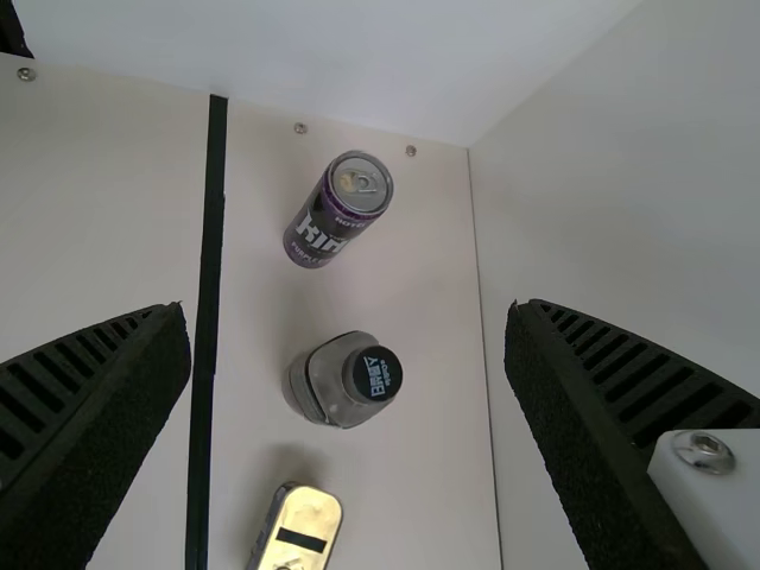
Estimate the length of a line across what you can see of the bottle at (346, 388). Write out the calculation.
Actual size ≈ 6.3 cm
Opposite edges: (324, 344), (363, 420)
Size in the image = √((363 − 324)² + (420 − 344)²) = 85 px
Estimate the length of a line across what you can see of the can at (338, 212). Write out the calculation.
Actual size ≈ 5.0 cm
Opposite edges: (314, 189), (359, 233)
Size in the image = √((359 − 314)² + (233 − 189)²) = 63 px
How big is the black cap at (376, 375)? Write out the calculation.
Actual size ≈ 3.8 cm
Opposite edges: (359, 352), (393, 396)
Size in the image = √((393 − 359)² + (396 − 352)²) = 56 px
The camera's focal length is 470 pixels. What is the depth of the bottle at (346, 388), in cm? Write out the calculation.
Distance = focal length × actual size / size in the image = 470 × 6.3 / 85 = 34.8 cm
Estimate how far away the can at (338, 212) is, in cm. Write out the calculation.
Distance = focal length × actual size / size in the image = 470 × 5.0 / 63 = 37.3 cm
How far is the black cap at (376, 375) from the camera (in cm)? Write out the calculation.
Distance = focal length × actual size / size in the image = 470 × 3.8 / 56 = 31.9 cm
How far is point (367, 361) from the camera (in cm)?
31.7
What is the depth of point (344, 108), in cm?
52.9
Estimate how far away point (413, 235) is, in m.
0.554
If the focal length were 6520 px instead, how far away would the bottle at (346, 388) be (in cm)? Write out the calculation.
Distance = focal length × actual size / size in the image = 6520 × 6.3 / 85 = 483.2 cm
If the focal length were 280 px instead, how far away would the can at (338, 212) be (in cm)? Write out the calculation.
Distance = focal length × actual size / size in the image = 280 × 5.0 / 63 = 22.2 cm
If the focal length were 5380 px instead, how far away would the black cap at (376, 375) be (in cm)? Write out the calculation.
Distance = focal length × actual size / size in the image = 5380 × 3.8 / 56 = 365.1 cm
